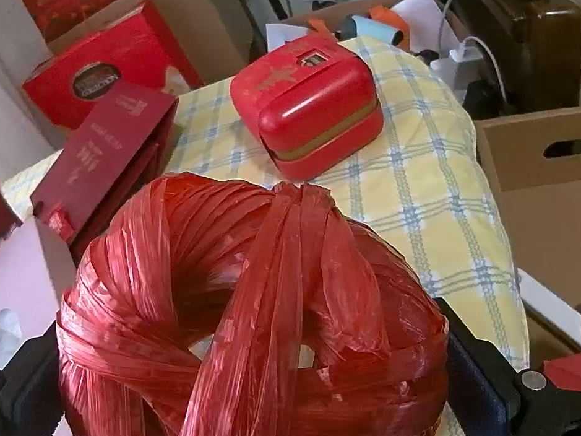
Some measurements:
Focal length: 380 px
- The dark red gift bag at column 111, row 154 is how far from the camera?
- Roughly 31.0 cm from the viewpoint.
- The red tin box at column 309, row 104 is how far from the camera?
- Roughly 21.1 cm from the viewpoint.
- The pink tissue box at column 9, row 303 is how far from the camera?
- Roughly 20.2 cm from the viewpoint.
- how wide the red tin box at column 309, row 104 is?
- Maybe 8.1 cm.
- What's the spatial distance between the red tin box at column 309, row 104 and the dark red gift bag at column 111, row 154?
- Roughly 18.6 cm.
